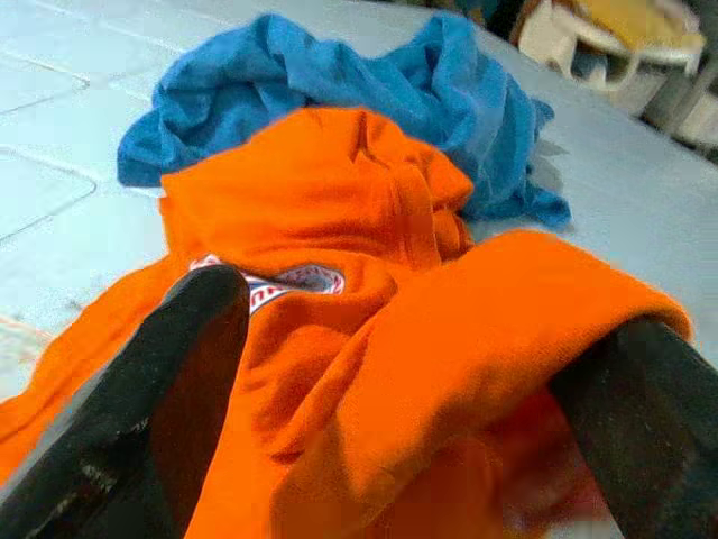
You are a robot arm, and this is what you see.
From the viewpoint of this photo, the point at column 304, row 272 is 177 mm away.
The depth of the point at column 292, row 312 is 144 mm.
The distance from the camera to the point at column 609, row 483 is 73 mm.
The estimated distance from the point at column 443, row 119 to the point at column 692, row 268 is 243 mm.
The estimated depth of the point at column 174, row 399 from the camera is 63 mm.
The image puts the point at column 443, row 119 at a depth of 294 mm.
